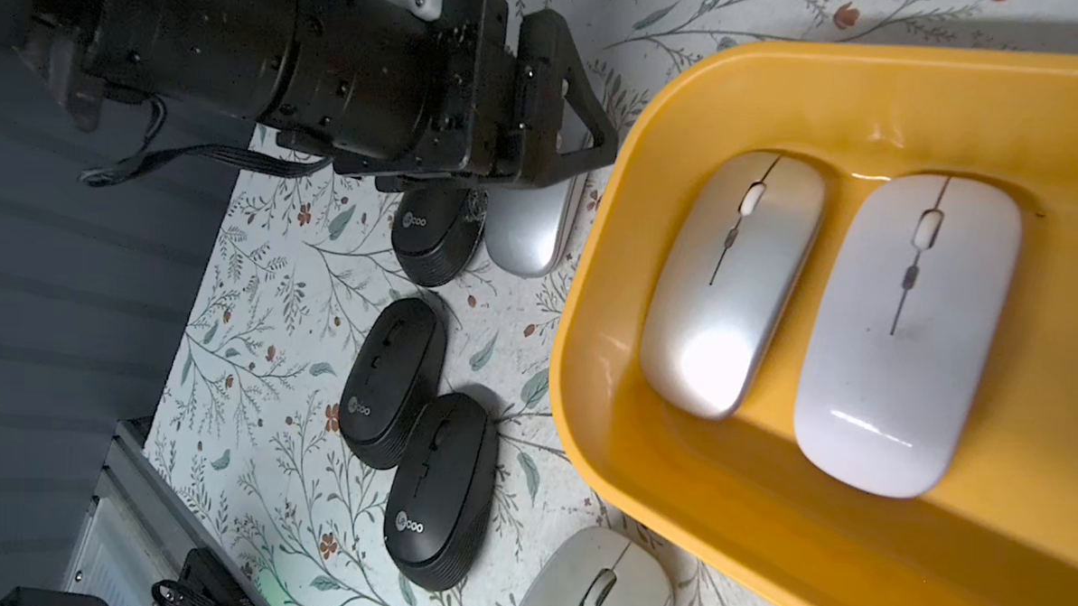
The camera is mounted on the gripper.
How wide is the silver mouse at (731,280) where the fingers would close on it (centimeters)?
5.5
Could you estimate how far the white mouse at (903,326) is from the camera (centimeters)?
21.3
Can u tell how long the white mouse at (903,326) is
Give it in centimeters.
11.0
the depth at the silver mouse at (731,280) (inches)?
9.8
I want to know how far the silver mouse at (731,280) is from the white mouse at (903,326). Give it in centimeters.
6.7
